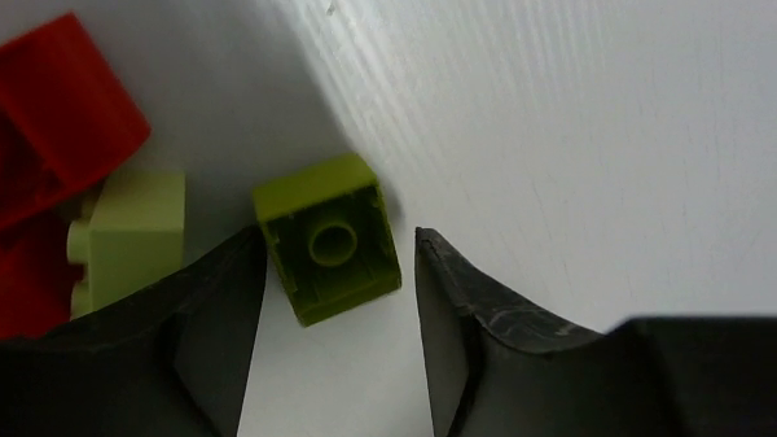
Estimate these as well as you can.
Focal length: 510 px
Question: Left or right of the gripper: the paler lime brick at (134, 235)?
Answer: Left, that's it.

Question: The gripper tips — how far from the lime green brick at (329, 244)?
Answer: About 6 millimeters straight-line.

